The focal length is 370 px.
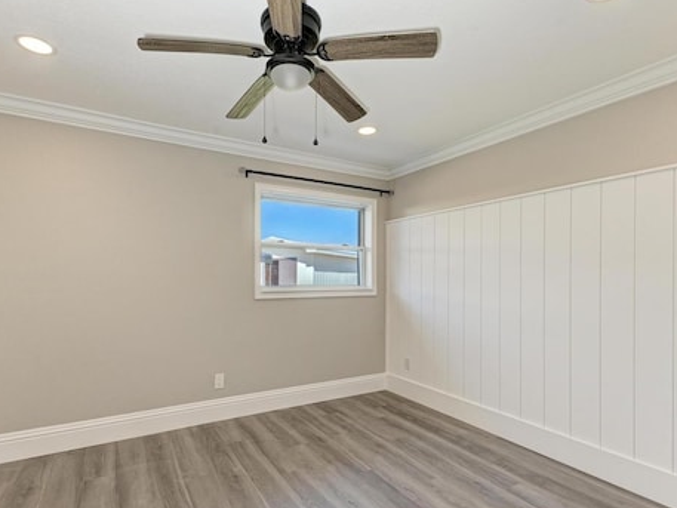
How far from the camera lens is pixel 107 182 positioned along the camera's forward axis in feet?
9.43

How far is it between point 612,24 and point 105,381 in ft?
13.0

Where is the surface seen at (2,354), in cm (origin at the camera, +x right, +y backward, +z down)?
(-241, -242, 72)

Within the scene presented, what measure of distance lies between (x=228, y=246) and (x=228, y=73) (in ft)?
5.15

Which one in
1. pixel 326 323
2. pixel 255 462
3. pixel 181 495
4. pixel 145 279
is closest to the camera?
pixel 181 495

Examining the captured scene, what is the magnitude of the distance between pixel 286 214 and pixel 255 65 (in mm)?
1771

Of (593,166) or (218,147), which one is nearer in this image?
(593,166)

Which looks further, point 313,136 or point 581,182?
point 313,136

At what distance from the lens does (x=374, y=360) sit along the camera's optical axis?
4.24 meters

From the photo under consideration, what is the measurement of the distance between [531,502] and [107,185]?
369 centimetres

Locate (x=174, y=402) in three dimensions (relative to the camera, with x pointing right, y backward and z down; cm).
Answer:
(-144, -304, 130)

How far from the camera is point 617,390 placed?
2.47m

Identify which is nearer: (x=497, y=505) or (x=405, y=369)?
(x=497, y=505)

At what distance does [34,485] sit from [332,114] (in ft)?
10.6

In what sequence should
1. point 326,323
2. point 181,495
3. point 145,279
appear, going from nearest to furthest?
point 181,495
point 145,279
point 326,323

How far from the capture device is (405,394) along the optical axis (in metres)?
4.02

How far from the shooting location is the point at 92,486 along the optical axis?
83.7 inches

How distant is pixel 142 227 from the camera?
3002mm

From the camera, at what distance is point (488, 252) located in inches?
131

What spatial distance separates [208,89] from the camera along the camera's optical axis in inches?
97.3

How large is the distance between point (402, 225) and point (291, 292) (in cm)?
149

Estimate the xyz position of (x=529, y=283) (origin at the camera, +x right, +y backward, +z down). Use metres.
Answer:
(1.50, -3.01, 0.24)

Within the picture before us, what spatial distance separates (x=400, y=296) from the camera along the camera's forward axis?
4200 mm
